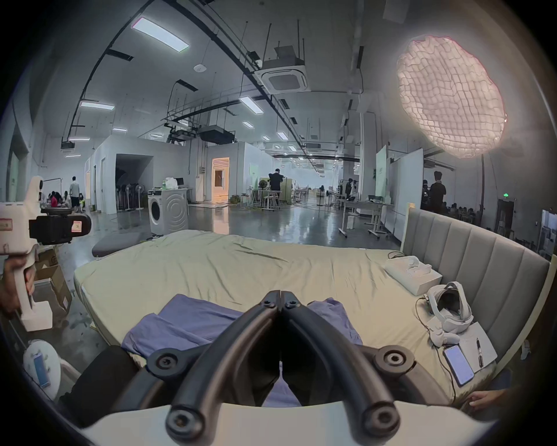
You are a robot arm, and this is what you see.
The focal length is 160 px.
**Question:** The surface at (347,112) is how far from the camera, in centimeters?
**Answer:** About 579.8 centimeters

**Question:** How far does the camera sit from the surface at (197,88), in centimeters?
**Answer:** About 466.0 centimeters

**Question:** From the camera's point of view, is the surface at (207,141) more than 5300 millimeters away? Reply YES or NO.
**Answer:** YES

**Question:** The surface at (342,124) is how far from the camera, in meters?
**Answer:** About 6.513 meters

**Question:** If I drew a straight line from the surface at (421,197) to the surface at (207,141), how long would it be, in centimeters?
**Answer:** About 860.3 centimeters

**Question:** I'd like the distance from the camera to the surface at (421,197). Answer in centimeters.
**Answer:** About 199.6 centimeters

